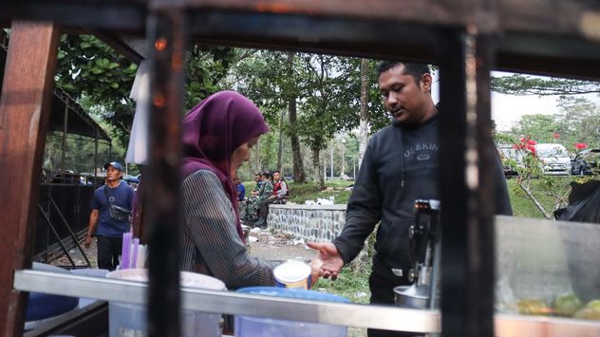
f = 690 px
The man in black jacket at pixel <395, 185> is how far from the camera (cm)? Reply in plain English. The distance from the camera to the man in black jacket at pixel <395, 185> is 219 centimetres.
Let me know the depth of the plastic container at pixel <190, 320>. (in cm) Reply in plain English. The plastic container at pixel <190, 320> appears at a camera distance of 134 centimetres.
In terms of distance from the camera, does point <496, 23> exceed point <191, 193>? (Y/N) N.
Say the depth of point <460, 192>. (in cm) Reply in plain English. The depth of point <460, 192> is 67 centimetres.
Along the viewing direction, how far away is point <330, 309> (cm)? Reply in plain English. From the viewpoint of this photo, point <330, 309> is 110 centimetres away.
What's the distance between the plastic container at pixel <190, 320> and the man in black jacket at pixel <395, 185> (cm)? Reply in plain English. The man in black jacket at pixel <395, 185> lies at a distance from the plastic container at pixel <190, 320> of about 100 centimetres.
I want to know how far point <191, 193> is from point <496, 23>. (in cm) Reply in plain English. Straight-line distance, point <191, 193> to point <496, 23>: 117 centimetres.
